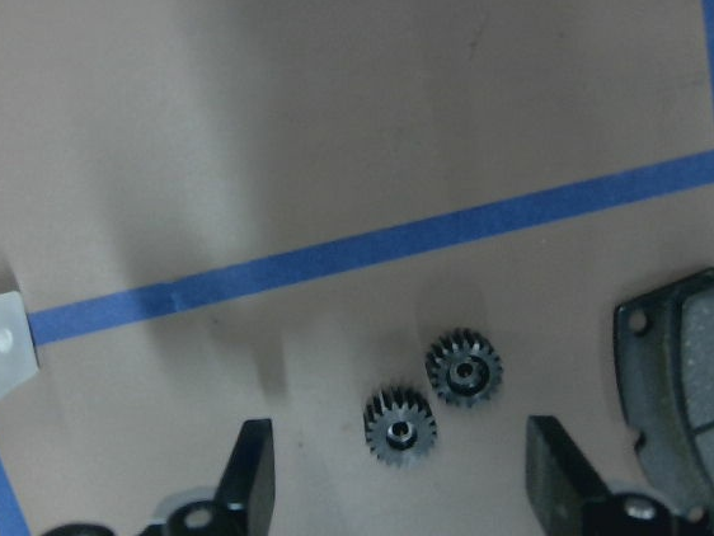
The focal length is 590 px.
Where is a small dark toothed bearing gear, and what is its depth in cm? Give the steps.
Location: (464, 365)
Endpoints: (445, 337), (482, 399)
Apparent size = √((482 - 445)² + (399 - 337)²) = 72 px
True size ≈ 2.2 cm
Distance from the camera = focal length · true size / apparent size = 590 · 2.2 / 72 = 18.0 cm
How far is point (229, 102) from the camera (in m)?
0.163
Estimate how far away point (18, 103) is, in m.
0.160
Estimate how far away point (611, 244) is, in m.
0.179
